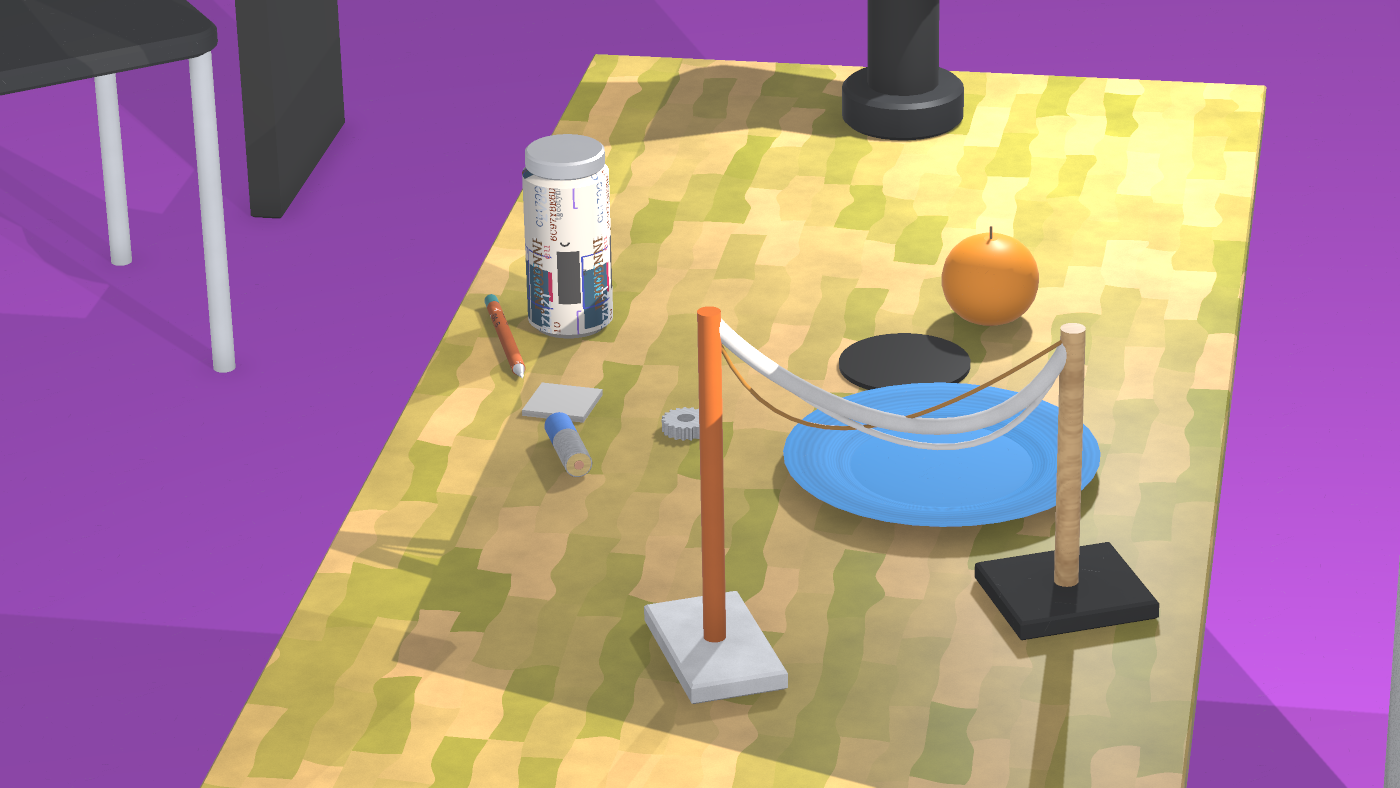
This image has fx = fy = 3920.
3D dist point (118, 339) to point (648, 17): 133 cm
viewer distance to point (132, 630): 440 cm
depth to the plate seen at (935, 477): 291 cm
